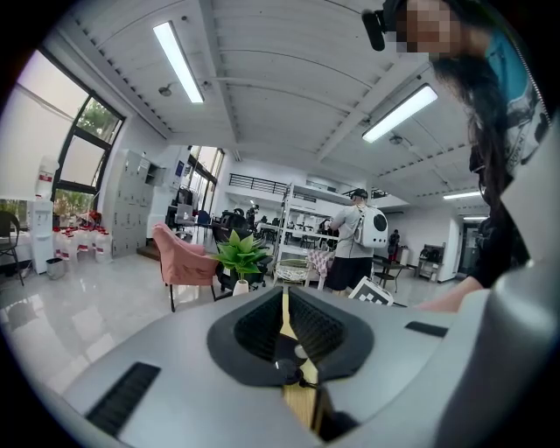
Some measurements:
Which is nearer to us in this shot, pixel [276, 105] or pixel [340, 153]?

Looks like pixel [276, 105].

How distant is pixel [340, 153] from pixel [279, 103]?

Best guess: 1.74 m.

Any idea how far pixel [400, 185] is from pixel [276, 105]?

About 4.01 m apart.

